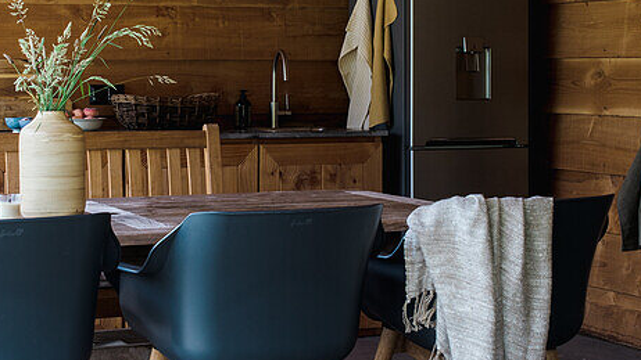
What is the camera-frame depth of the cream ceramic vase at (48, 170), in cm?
330.7
